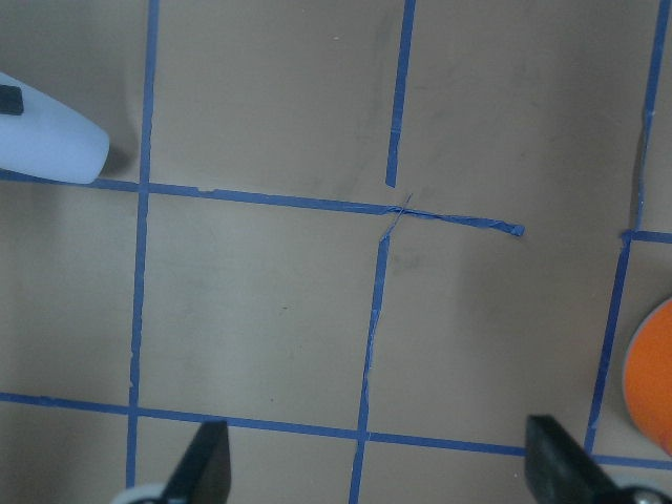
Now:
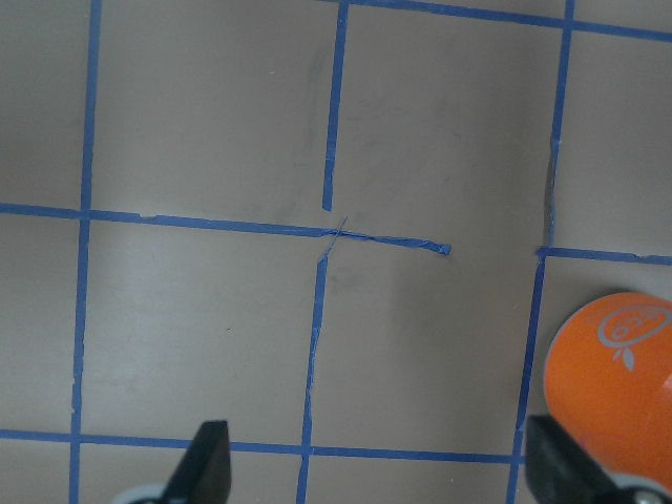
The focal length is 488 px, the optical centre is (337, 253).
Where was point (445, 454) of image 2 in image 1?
[509, 448]
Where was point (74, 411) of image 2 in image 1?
[132, 384]
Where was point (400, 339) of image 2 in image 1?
[465, 325]
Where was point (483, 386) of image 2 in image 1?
[554, 379]
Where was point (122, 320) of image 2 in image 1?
[179, 296]
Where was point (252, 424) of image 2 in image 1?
[307, 406]
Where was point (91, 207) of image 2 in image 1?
[150, 180]
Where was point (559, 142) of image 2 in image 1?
[652, 113]
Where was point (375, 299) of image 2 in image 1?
[439, 282]
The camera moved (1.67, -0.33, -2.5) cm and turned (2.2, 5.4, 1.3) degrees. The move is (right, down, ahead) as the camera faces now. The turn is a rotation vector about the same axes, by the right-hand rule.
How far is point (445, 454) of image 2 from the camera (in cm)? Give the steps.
Match in image 1: (509, 448)
Lens distortion: small
Corrected for the turn = (509, 448) rotated by (-2.2, -5.4, -1.3) degrees = (466, 461)
Disparity in x = 466 - 445 = 21 px
Pixels from centre = 466 - 337 = 129 px
Depth = (focal length * move right - pixels from centre * move ahead) / disparity = (488 * 1.67 - 129 * (-2.5)) / 21 = (814.96 - (-322.5)) / 21 = 1137.46 / 21 = 54.2 cm
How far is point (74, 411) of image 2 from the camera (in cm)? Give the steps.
Match in image 1: (132, 384)
Lens distortion: small
Corrected for the turn = (132, 384) rotated by (-2.2, -5.4, -1.3) degrees = (76, 416)
Disparity in y = 416 - 411 = 5 px, too small to triangulate
Depth by eye ~ 51.0 cm
